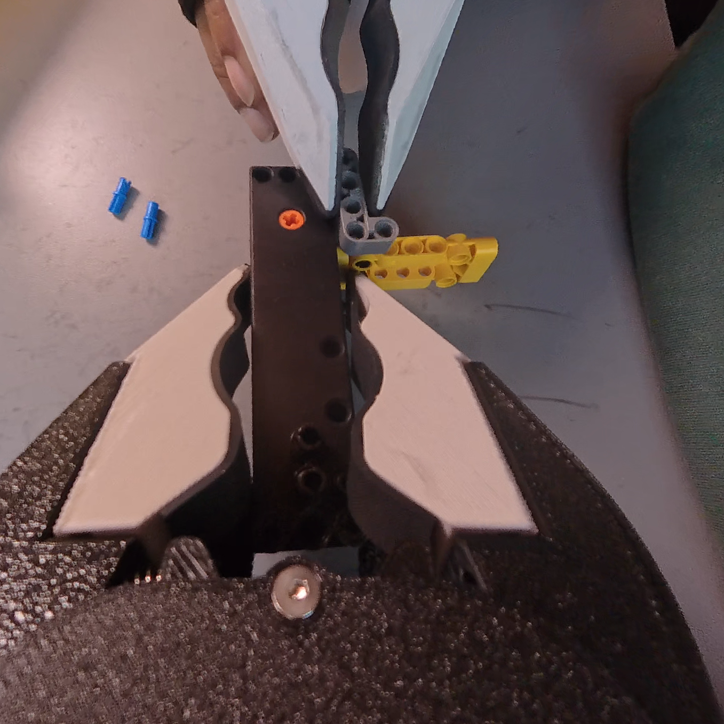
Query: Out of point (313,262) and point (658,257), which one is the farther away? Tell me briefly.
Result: Point (658,257) lies farther out.
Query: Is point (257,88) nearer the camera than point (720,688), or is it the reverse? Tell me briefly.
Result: Point (257,88) is closest.
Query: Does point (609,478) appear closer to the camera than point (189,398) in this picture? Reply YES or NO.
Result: NO
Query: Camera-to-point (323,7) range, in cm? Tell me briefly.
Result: Its depth is about 9.6cm.
